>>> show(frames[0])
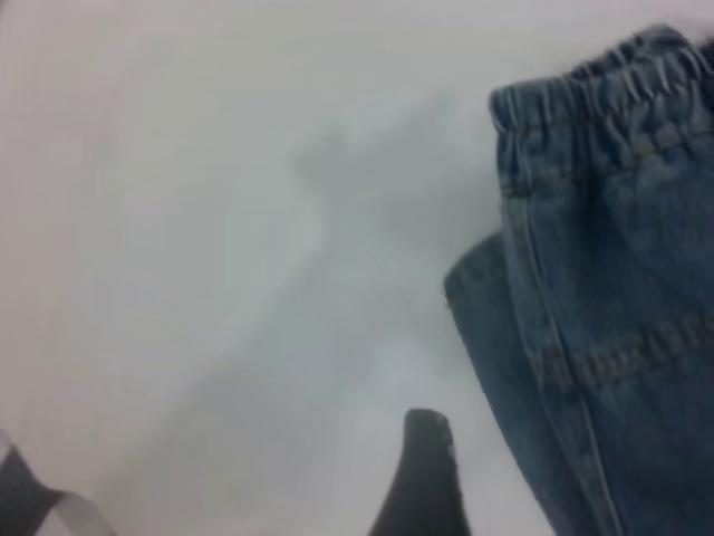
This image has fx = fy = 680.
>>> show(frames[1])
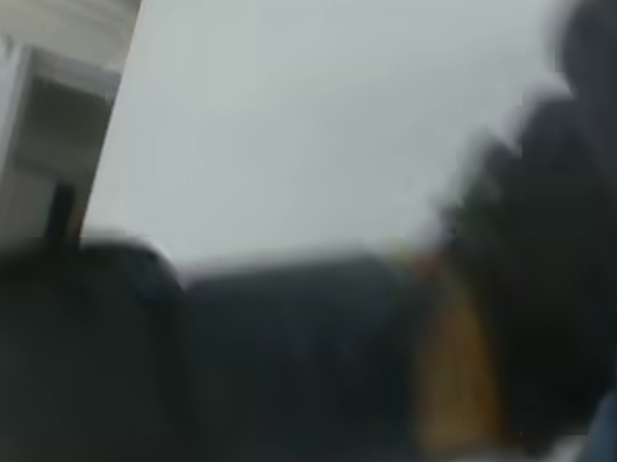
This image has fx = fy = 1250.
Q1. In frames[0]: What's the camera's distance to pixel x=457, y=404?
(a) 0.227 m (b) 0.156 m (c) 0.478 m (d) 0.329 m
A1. d

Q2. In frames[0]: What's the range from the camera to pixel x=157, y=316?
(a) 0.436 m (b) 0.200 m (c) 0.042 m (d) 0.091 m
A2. a

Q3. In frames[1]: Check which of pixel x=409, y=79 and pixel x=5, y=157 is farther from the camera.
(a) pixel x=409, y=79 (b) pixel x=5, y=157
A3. b

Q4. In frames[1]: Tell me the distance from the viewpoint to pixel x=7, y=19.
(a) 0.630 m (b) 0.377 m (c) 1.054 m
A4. c

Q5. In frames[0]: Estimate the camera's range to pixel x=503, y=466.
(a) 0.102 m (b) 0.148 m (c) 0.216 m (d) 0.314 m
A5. d

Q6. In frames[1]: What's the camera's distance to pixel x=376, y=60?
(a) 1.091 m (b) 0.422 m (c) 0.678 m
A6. c

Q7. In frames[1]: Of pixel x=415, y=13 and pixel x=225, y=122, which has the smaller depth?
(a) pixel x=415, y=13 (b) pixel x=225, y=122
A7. a

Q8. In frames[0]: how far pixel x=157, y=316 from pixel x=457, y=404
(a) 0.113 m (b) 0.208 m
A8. b

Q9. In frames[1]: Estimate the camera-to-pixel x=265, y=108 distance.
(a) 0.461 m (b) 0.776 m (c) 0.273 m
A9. b

